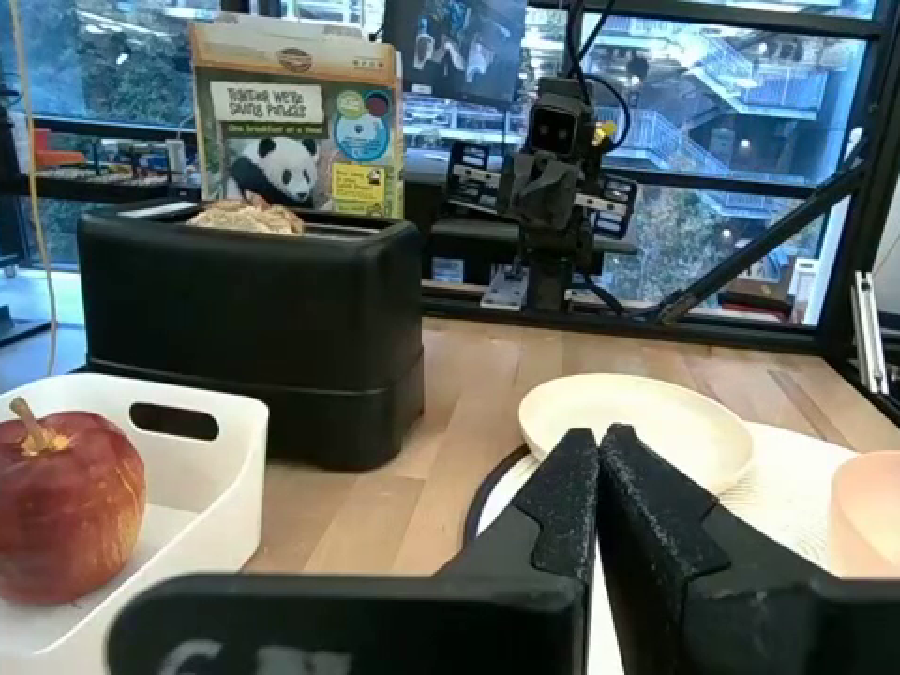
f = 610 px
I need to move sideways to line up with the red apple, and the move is 224 mm to the left.
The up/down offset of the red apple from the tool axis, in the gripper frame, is 90 mm down.
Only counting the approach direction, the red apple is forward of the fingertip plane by 130 mm.
